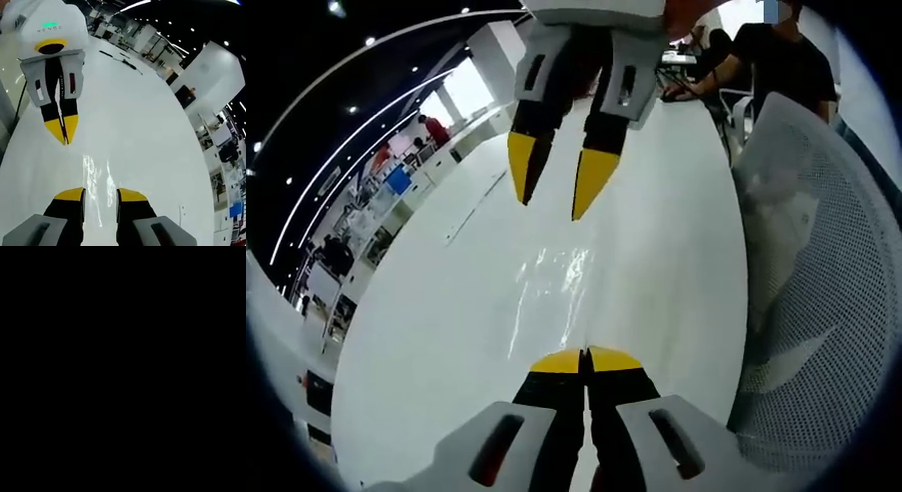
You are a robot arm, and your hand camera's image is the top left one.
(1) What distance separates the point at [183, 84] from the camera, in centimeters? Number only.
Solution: 249.7
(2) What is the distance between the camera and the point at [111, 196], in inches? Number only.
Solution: 9.8
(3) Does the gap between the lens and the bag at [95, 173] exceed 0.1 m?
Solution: yes
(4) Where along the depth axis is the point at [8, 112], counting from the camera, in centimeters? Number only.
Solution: 18.1
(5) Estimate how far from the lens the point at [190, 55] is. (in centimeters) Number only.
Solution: 244.0
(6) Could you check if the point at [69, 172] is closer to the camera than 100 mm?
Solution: no
